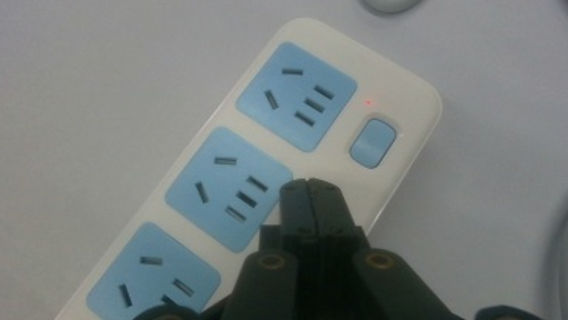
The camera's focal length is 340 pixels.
Input: If the gripper were directly over the blue switch but should be over the power strip, which way should it shift to correct the error, right or left?
Output: left
Input: The blue switch is not as close as the power strip to which side edge of the photo, left or right?
Output: left
